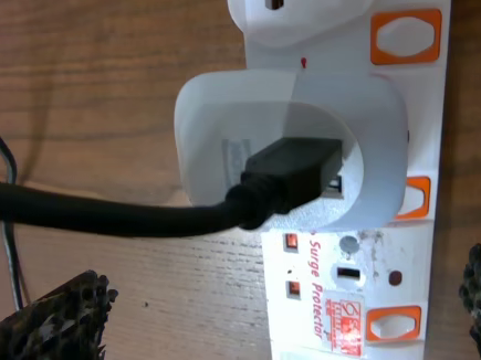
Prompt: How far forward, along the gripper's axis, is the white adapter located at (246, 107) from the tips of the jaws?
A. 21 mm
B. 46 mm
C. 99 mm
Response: A

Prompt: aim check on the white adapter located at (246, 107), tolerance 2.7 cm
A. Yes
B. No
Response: B

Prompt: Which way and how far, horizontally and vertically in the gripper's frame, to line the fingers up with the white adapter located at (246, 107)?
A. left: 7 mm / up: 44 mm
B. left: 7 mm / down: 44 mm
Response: A

